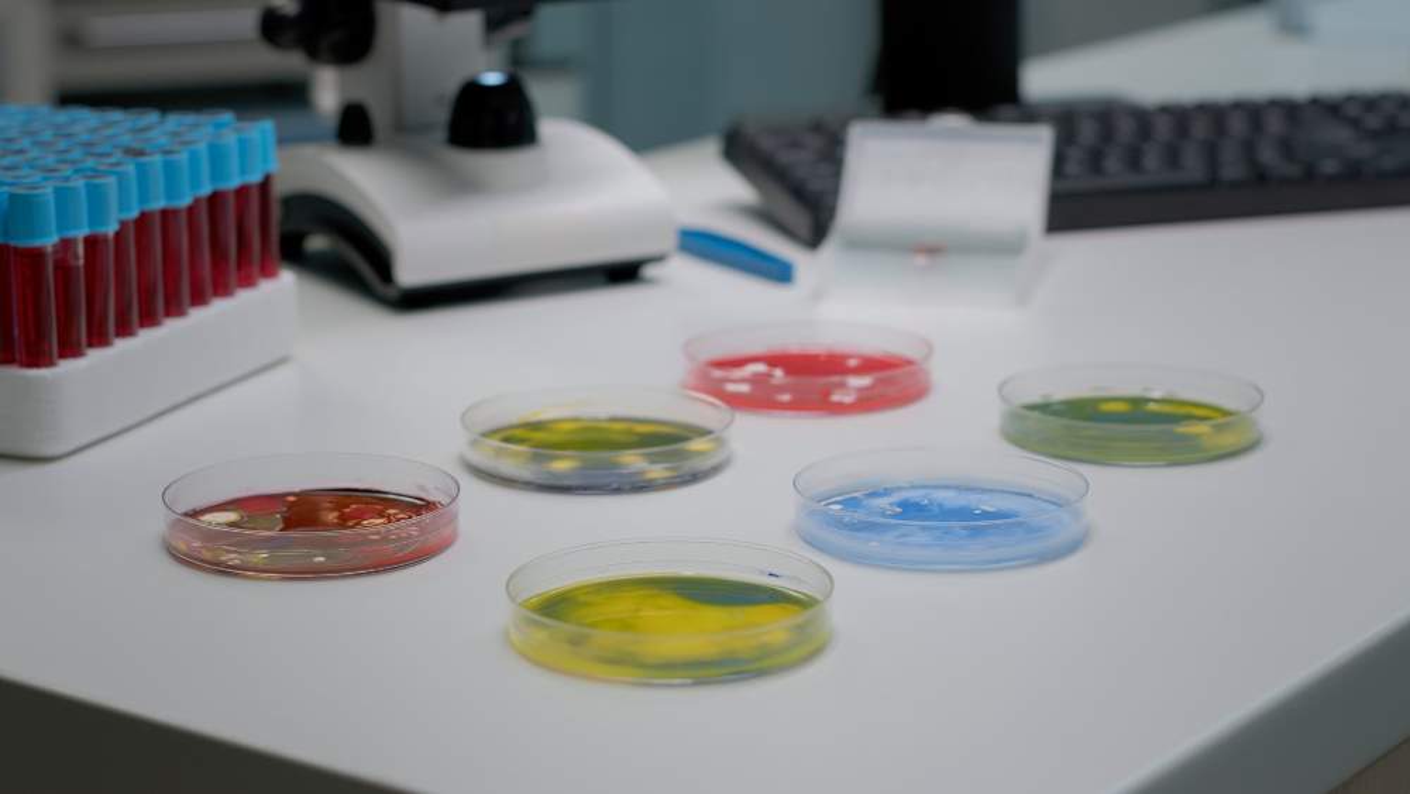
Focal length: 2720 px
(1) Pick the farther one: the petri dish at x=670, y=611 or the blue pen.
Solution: blue pen
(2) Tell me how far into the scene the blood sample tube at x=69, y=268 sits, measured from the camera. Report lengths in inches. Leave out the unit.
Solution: 35.4
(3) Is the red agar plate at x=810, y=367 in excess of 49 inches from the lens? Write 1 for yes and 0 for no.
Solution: 0
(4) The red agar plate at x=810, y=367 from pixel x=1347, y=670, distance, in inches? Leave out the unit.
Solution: 11.4
